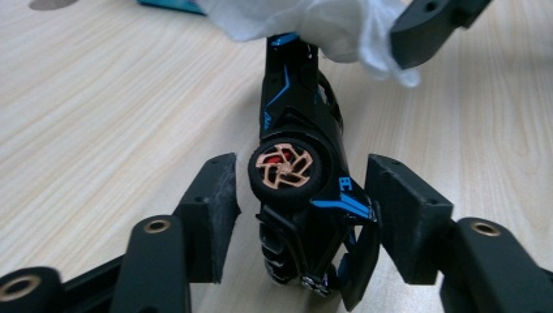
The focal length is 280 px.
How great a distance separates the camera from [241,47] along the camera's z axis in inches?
9.83

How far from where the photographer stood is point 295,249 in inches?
3.21

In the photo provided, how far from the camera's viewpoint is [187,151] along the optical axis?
17.3cm

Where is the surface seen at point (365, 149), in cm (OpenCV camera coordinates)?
(5.6, -0.4, 17.5)

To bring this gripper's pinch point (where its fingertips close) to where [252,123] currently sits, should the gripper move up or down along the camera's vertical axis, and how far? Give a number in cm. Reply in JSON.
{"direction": "up", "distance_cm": 2.9}

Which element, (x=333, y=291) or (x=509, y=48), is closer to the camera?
(x=333, y=291)

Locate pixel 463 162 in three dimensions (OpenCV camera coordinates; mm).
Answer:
(113, 4, 168)

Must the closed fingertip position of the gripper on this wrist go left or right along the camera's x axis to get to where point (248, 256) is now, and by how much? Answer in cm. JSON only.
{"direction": "left", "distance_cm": 2.3}

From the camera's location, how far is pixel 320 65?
0.232 m

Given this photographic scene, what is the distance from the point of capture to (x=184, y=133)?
18.3cm

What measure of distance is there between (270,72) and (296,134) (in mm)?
40

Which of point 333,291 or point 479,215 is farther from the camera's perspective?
point 479,215

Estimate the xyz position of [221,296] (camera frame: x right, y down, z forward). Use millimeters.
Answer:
(-23, 61, 121)

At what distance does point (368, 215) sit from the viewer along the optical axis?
7.9 cm

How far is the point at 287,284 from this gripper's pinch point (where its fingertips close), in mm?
51

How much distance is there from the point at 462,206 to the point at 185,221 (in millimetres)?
145

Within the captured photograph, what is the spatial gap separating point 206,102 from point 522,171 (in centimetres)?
20.3

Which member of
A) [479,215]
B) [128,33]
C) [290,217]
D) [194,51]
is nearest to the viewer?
[290,217]

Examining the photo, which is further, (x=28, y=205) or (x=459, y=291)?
(x=28, y=205)

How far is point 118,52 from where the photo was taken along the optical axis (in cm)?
24.4

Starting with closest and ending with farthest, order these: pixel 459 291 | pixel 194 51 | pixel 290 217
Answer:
pixel 459 291, pixel 290 217, pixel 194 51

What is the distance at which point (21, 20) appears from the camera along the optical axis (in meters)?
0.284

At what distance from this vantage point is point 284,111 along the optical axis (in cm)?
10.0

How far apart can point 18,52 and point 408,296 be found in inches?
13.52

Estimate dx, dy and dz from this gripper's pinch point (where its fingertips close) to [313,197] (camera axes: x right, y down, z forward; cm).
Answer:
(0.0, 0.5, -3.2)

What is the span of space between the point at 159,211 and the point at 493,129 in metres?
0.213

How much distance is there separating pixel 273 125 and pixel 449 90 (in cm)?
17.9
